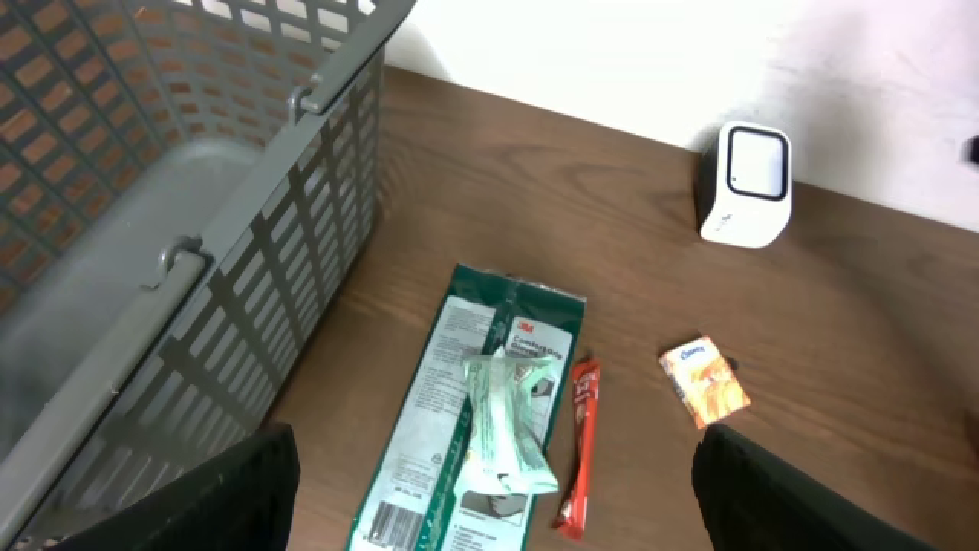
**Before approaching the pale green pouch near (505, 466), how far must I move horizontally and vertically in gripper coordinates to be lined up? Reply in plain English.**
Move the gripper 1.1cm right and 23.3cm down.

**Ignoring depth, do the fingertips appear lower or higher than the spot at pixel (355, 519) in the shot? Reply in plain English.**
In the shot, the fingertips appear higher than the spot at pixel (355, 519).

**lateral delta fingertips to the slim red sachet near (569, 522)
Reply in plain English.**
Maybe 6.3cm right.

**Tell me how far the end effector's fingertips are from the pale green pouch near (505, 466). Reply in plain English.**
My estimate: 31.7cm.

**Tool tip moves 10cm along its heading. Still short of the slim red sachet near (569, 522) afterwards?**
Yes

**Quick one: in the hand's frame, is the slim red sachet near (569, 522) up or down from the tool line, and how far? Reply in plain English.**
Approximately 28.3cm down.

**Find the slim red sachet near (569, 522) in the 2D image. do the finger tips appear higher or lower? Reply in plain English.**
The finger tips are higher in the 2D image.

